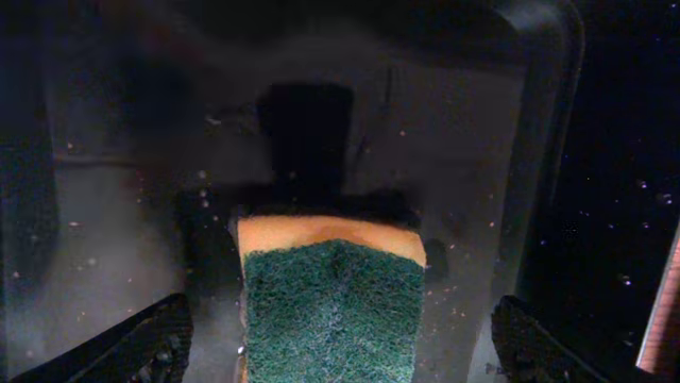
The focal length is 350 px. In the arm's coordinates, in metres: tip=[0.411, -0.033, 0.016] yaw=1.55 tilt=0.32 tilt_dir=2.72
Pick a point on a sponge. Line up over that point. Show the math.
Sponge: at (334, 290)
Going straight down, the gripper lands at: (339, 314)
Offset right in the picture ≈ -0.002 m
Offset up in the picture ≈ 0.009 m
Picture right, in the arm's axes = (cos(yaw), sin(yaw)) = (cos(1.55), sin(1.55)) = (0.021, 1.000)
Picture up, in the arm's axes = (-sin(yaw), cos(yaw)) = (-1.000, 0.021)
Move = offset right · picture right + offset up · picture up = -0.002 · (0.021, 1.000) + 0.009 · (-1.000, 0.021) = (-0.009, -0.002) m
Goal = tip + move = (0.411, -0.033) + (-0.009, -0.002) = (0.402, -0.035) m
Distance to move = √((-0.009)² + (-0.002)²) = 0.009 m
Lined up before the move (within 0.02 m)? 0.009 < 0.02, so yes
